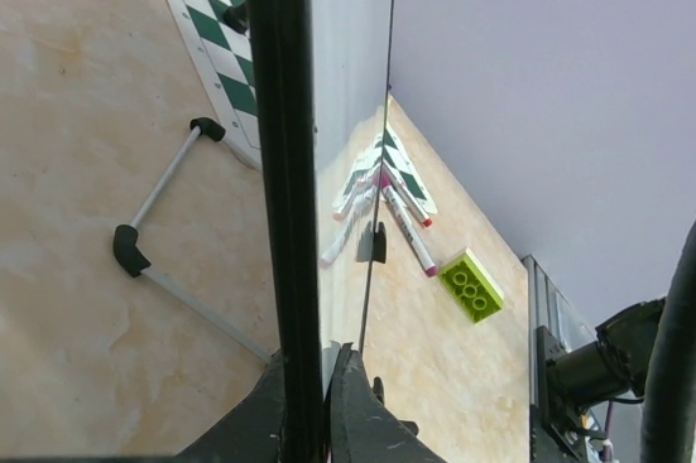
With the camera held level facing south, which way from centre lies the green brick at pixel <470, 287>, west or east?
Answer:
west
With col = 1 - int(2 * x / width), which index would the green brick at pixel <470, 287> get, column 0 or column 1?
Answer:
column 0
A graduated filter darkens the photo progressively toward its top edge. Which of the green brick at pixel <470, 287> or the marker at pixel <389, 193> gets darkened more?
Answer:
the marker
